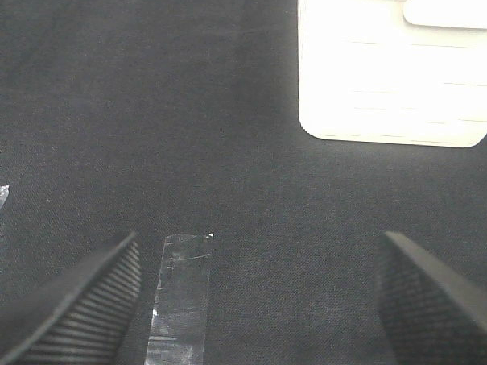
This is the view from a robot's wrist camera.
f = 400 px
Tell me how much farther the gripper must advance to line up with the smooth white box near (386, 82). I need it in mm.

roughly 287mm

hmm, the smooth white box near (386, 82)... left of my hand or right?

right

